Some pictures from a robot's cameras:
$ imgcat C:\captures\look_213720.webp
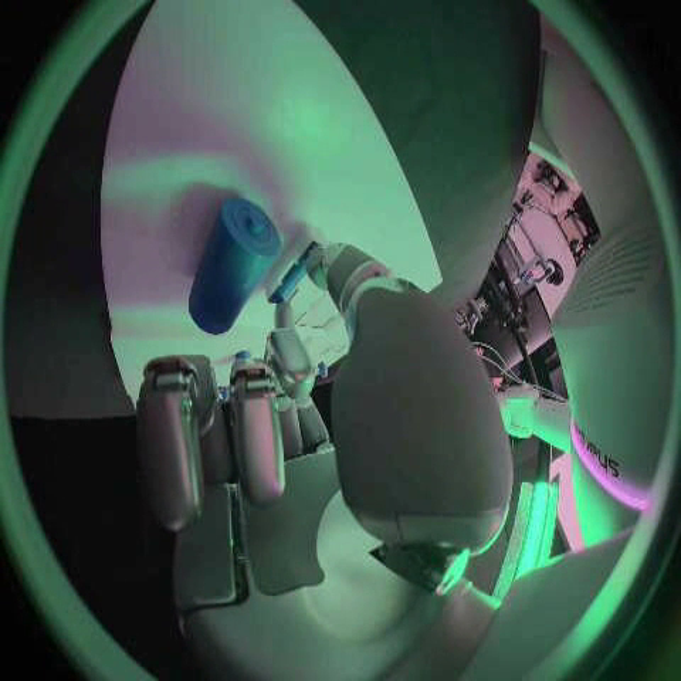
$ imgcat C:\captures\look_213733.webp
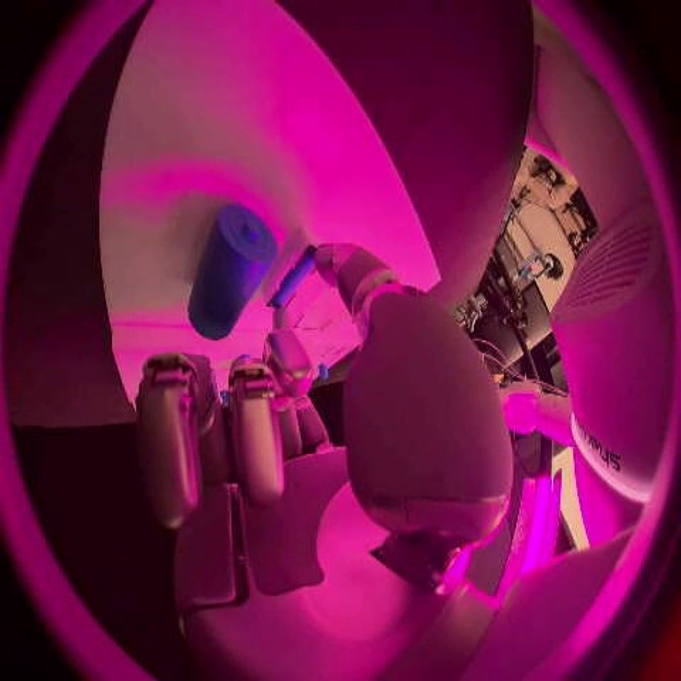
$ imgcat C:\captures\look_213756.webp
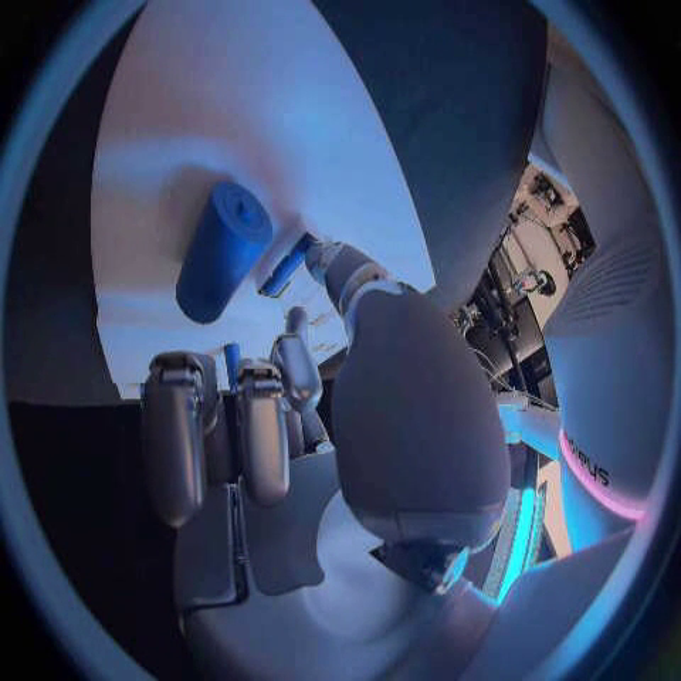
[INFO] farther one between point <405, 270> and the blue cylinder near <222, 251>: point <405, 270>
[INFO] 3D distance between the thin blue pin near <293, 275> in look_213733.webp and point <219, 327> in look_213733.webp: 0.056 metres
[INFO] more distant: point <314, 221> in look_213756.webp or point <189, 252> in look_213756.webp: point <314, 221> in look_213756.webp
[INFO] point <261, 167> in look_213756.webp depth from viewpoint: 0.076 metres
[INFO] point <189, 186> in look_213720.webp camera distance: 0.062 metres
